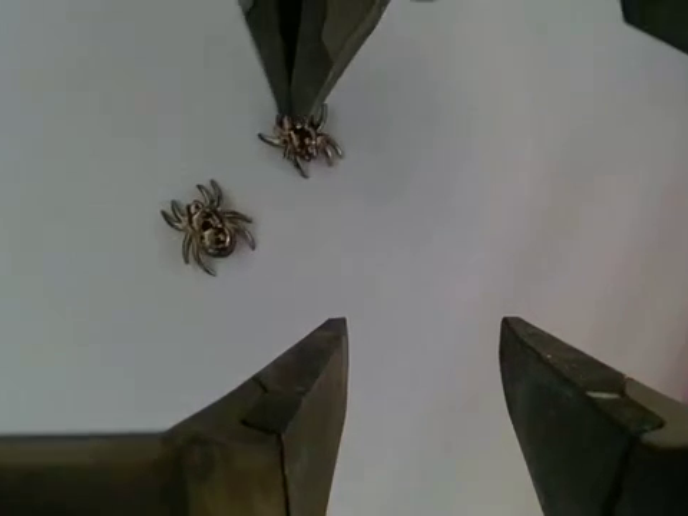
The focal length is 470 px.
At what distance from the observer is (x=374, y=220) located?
182mm

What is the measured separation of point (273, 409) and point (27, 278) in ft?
0.484

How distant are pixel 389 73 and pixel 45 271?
14.5 cm

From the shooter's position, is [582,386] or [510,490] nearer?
[582,386]

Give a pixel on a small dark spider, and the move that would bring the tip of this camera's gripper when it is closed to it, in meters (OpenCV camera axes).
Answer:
(300, 139), offset (-0.037, -0.063, 0.072)

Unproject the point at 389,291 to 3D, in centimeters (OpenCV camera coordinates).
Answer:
(1.8, 1.3, 18.2)

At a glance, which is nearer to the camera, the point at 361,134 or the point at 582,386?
the point at 582,386

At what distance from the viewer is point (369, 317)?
18.1cm

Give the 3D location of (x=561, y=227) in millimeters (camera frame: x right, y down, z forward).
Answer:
(92, -13, 189)

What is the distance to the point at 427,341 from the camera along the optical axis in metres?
0.183

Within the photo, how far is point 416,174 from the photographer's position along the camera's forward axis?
0.184 metres

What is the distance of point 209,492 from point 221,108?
16.1cm

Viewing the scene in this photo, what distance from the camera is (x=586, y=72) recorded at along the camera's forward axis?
0.626 feet

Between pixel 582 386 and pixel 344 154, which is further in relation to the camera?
pixel 344 154

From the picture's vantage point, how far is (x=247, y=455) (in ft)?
0.153

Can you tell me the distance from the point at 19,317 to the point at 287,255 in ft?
0.307

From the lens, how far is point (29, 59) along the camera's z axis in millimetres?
172

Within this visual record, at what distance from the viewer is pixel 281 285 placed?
178mm
